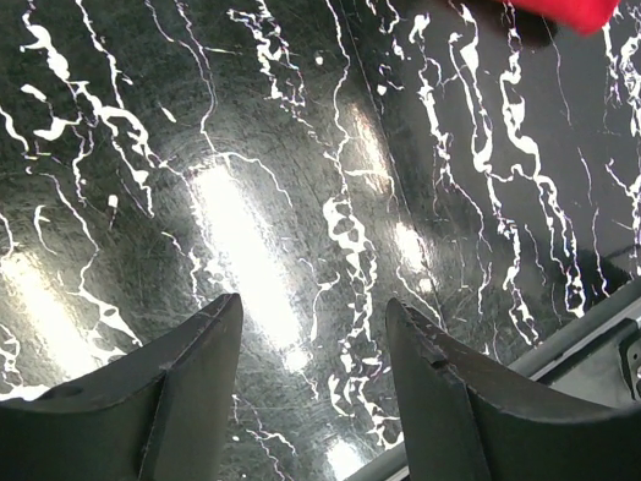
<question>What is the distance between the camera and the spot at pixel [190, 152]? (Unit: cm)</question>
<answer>Its depth is about 28.6 cm.</answer>
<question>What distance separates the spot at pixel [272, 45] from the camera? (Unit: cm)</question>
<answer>The camera is 29.7 cm from the spot at pixel [272, 45].</answer>
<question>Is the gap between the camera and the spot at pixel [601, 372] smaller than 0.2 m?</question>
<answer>no</answer>
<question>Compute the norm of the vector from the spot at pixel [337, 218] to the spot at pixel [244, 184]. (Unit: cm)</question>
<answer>That's roughly 6.9 cm.</answer>
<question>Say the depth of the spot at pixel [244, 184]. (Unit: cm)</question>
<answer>I'd say 30.1 cm.</answer>
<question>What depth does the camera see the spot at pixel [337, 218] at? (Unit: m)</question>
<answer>About 0.329 m from the camera.</answer>
